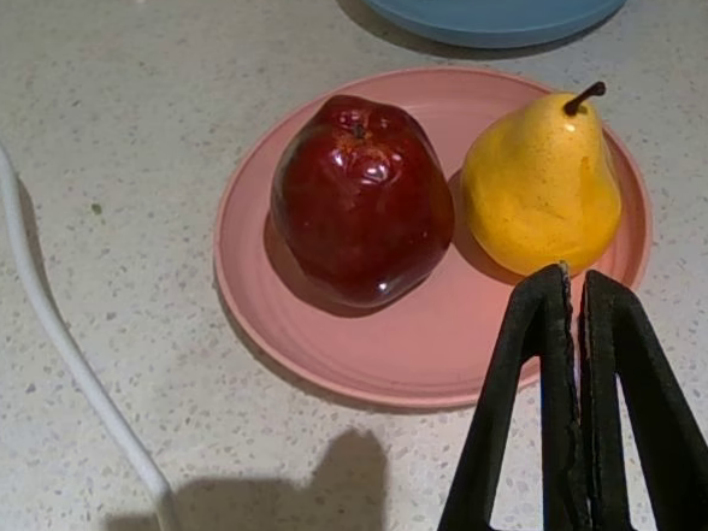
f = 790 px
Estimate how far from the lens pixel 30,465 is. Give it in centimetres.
34.4 cm

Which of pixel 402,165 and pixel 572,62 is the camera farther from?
Pixel 572,62

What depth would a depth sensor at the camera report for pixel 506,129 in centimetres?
32.3 cm

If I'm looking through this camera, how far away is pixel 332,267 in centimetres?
32.0 cm

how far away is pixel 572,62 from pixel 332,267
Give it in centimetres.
22.8 cm

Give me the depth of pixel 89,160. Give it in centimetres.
45.0 cm

